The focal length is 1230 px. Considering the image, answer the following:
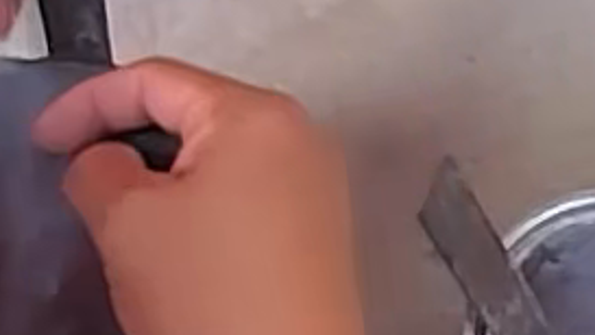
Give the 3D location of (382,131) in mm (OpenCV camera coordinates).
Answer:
(59, -25, 856)

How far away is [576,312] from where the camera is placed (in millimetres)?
790

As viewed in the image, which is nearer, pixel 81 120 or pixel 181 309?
pixel 181 309

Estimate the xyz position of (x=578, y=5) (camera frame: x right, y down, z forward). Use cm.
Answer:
(20.9, -12.1, 90.7)

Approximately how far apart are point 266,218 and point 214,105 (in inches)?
1.76

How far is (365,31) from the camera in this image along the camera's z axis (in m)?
0.902

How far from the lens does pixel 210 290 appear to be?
314 mm

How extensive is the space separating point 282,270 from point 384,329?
0.518m

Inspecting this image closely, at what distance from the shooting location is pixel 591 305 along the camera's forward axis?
0.787m

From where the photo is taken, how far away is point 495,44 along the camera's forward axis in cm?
89.8

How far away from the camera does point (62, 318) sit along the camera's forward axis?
0.381 m

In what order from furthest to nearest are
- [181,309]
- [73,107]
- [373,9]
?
[373,9]
[73,107]
[181,309]

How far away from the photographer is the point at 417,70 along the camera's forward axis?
88.8cm

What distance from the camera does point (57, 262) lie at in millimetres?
387

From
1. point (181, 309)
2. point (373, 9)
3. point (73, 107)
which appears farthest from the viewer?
point (373, 9)

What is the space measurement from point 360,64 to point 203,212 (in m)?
0.576

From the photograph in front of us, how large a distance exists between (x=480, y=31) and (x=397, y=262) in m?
0.194

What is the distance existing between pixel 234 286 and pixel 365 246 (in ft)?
1.706

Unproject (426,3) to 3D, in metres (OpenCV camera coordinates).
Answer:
(0.095, -0.121, 0.908)

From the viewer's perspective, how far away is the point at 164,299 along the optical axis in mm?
320

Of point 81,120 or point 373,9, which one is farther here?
point 373,9
